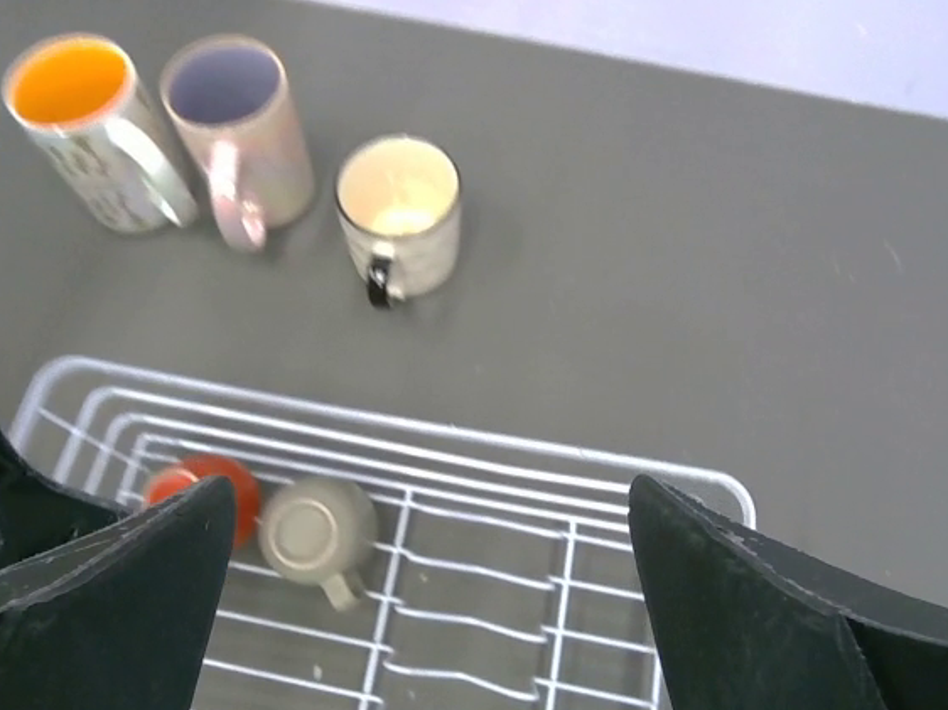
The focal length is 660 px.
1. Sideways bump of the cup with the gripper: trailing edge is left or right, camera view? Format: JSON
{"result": "right"}
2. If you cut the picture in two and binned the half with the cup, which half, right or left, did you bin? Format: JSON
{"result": "left"}
